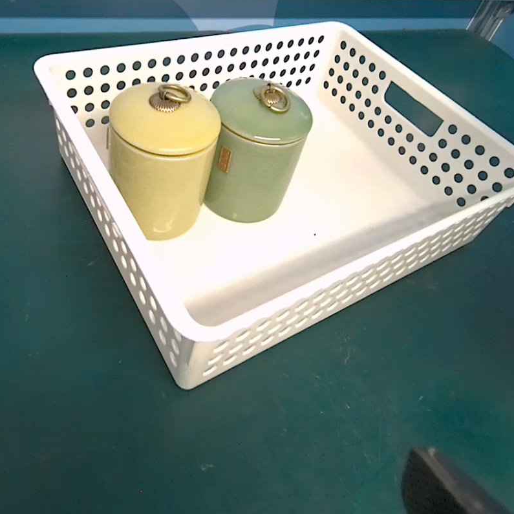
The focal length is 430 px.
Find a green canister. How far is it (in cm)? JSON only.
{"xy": [264, 112], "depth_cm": 31.0}
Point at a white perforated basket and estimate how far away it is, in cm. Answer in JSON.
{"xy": [229, 287], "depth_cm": 31.7}
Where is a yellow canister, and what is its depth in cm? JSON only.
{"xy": [164, 123], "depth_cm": 28.2}
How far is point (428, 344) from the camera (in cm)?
31.5
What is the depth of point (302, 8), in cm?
61.5
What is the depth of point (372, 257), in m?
0.26
